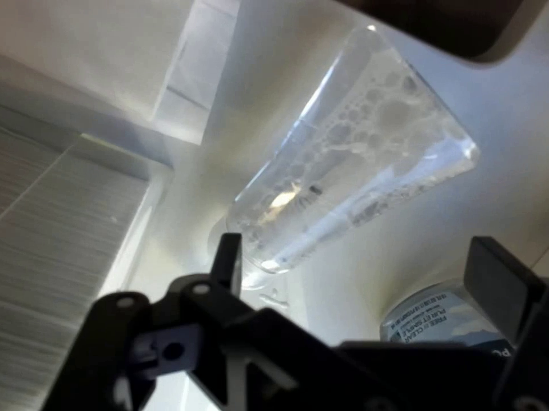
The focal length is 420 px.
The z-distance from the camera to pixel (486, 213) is 25.2 centimeters.
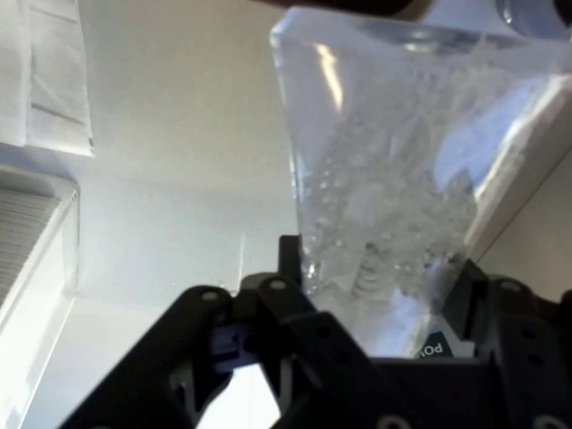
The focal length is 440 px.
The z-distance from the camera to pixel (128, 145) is 21.0 centimeters.
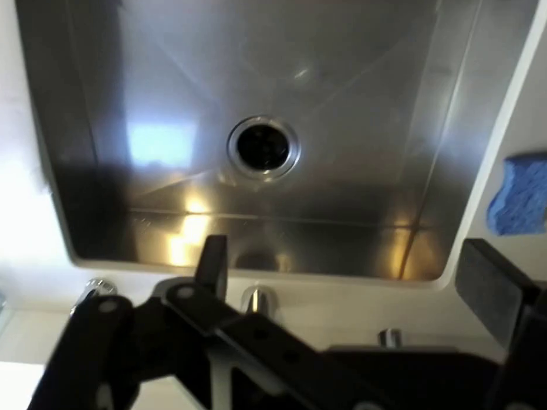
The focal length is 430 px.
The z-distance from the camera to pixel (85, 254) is 64.9 centimeters.
